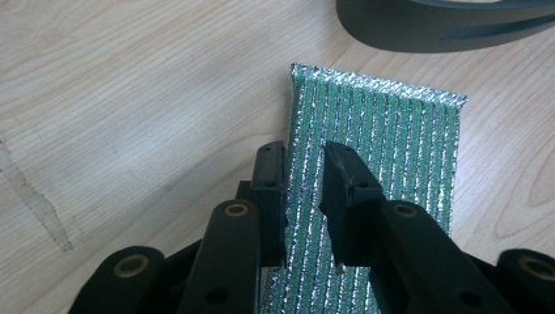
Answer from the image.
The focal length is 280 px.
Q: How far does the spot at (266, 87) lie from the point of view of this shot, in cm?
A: Roughly 15.4 cm
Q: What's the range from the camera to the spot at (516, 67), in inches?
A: Roughly 6.6 in
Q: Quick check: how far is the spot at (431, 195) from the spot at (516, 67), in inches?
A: Roughly 4.2 in
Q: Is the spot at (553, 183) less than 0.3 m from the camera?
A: Yep
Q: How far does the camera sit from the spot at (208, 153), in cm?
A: Roughly 14.6 cm
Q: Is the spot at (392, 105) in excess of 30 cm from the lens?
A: Nope
